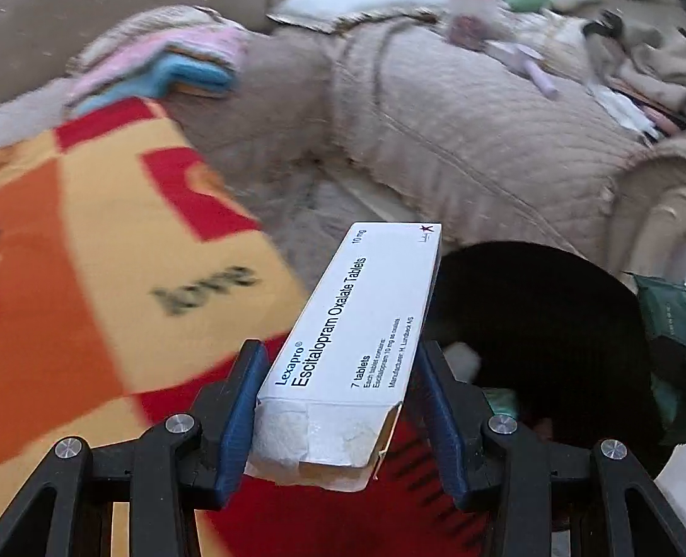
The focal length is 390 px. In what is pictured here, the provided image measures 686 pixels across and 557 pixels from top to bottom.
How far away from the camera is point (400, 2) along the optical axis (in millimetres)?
1127

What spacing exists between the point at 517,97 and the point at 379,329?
29.30 inches

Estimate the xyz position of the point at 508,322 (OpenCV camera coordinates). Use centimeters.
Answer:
(14.1, 3.9, 30.9)

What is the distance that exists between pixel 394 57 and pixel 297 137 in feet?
1.218

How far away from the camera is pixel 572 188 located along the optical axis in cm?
56.2

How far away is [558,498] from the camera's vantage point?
0.065 metres

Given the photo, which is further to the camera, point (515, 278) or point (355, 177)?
point (355, 177)

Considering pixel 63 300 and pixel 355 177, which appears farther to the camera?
pixel 355 177

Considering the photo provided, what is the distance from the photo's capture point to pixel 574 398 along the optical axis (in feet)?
0.897

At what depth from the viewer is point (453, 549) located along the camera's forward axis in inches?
4.70

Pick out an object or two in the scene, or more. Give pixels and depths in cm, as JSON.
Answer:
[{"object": "green packet", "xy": [667, 314], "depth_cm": 13.4}, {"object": "white Lexapro tablet box", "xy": [358, 326], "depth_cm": 12.2}, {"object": "round black trash bin", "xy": [547, 326], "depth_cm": 29.3}]

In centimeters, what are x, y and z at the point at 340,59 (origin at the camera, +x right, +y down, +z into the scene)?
(-0.5, -64.7, 102.2)

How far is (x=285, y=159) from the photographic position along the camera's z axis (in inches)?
44.04

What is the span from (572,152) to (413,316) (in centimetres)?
63.1

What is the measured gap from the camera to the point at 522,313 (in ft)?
0.981

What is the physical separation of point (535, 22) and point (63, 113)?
1.316m

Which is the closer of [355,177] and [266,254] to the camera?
[266,254]

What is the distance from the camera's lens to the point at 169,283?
8.29 inches
